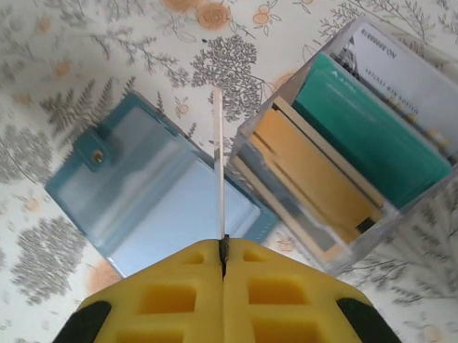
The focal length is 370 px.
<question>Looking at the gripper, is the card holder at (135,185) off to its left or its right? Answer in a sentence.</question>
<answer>The side of the gripper that the card holder at (135,185) is on is the left.</answer>
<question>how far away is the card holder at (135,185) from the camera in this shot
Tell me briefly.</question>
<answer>The card holder at (135,185) sits 268 mm from the camera.</answer>
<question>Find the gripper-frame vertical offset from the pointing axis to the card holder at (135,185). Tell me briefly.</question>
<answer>Move 86 mm down.</answer>
